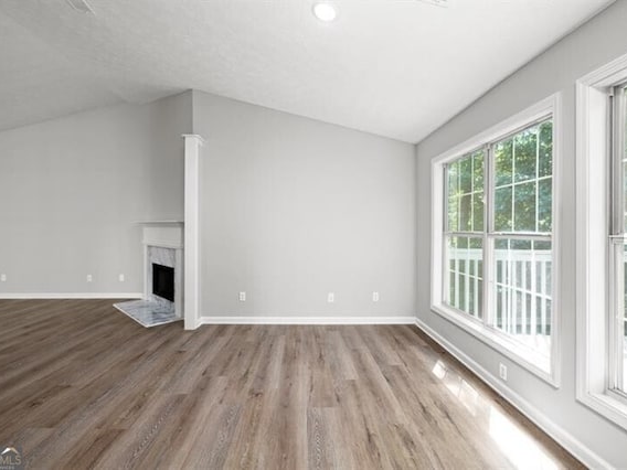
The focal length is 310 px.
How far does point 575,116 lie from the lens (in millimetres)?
1826

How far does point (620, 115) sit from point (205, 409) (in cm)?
311

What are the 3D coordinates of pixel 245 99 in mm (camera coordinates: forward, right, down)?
(4272, -942, -1870)

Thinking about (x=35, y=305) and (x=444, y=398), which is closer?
(x=444, y=398)

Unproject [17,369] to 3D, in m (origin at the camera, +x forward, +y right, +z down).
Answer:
(2.80, -2.73, 1.23)

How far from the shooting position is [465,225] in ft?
11.1

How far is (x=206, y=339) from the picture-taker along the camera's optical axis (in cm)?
367

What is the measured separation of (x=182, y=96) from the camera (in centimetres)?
479

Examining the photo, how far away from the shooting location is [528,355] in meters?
2.29

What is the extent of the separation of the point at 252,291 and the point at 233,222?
1.01m

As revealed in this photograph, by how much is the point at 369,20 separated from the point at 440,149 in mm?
1863

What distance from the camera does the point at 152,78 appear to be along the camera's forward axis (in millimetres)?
4363

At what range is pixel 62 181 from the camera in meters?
5.57

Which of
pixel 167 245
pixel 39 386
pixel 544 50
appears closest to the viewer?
pixel 544 50

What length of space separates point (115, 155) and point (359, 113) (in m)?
4.51

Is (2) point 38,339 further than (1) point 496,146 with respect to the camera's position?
Yes

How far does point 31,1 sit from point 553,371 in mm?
5426

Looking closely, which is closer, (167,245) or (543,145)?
(543,145)

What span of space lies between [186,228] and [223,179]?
869 mm

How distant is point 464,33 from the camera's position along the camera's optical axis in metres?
2.08

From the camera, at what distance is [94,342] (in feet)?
11.5

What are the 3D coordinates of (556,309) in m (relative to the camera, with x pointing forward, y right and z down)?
(1.96, 1.50, 0.46)

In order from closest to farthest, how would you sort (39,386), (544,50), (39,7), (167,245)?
(544,50)
(39,386)
(39,7)
(167,245)
